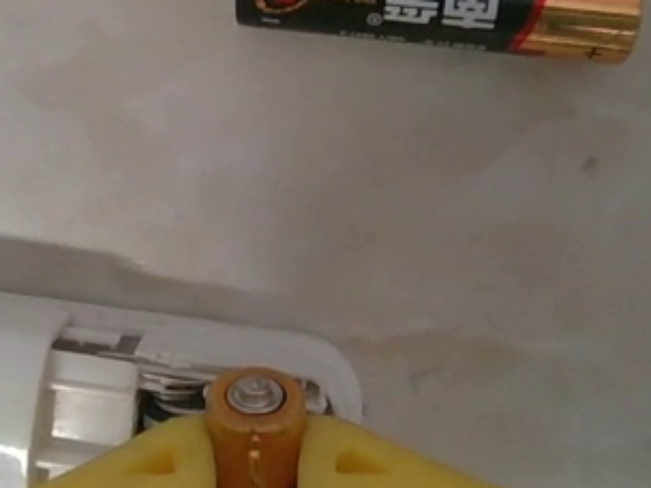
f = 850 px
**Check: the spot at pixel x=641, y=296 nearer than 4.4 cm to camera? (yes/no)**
No.

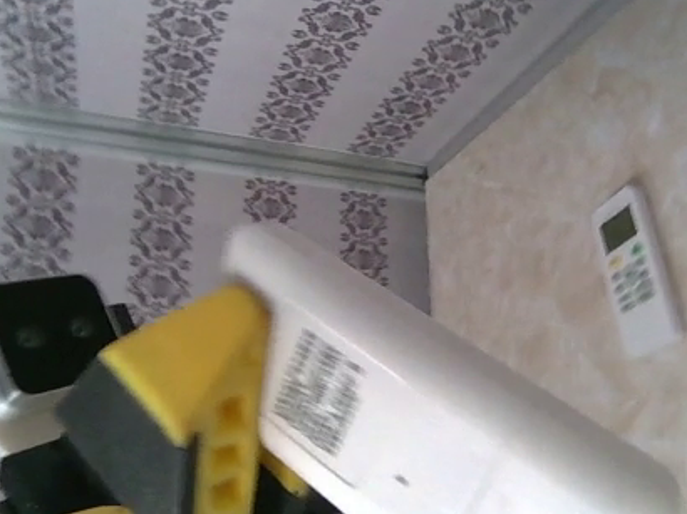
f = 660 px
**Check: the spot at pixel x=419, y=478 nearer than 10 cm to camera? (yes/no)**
No.

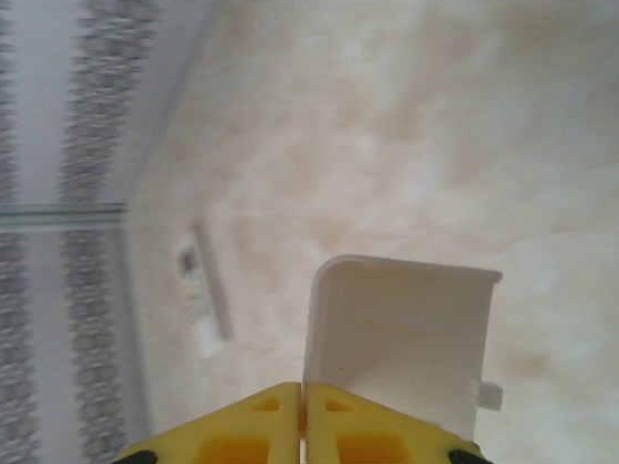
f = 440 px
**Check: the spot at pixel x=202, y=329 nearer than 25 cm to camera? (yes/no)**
No.

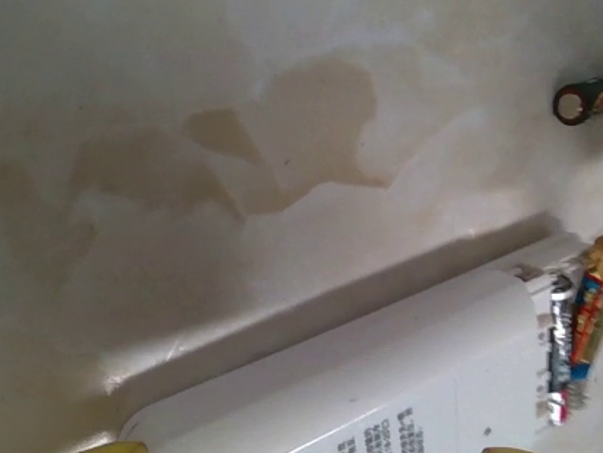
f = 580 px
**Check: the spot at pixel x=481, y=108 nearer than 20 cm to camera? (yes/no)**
Yes.

